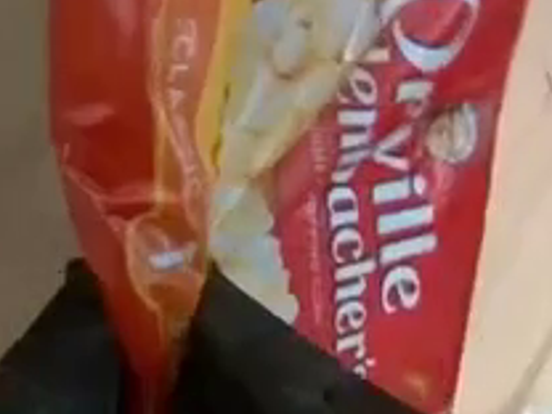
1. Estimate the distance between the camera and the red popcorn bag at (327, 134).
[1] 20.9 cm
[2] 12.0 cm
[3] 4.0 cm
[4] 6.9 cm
2
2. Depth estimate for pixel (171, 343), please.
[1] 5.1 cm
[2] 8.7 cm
2
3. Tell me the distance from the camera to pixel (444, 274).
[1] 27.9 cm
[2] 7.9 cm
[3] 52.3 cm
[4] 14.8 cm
4
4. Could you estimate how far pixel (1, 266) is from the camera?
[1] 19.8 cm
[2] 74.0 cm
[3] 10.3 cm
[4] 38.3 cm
3
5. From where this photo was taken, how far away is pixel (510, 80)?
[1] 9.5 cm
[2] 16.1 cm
2
